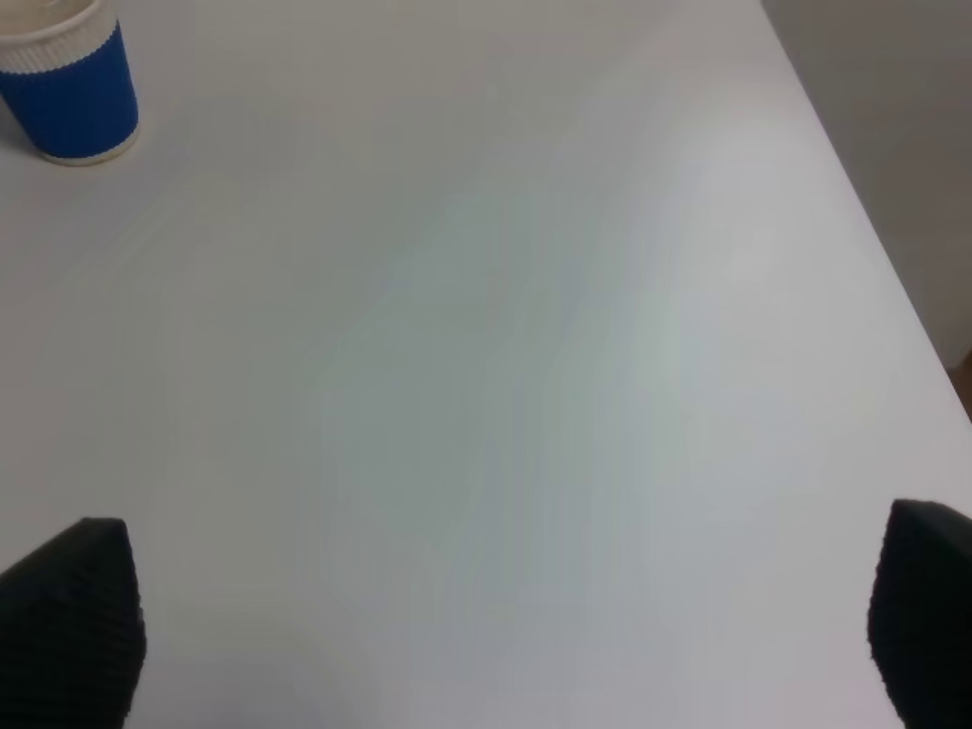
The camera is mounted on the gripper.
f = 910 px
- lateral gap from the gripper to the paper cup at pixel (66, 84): 21.2 cm to the left
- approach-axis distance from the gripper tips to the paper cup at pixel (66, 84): 38.4 cm
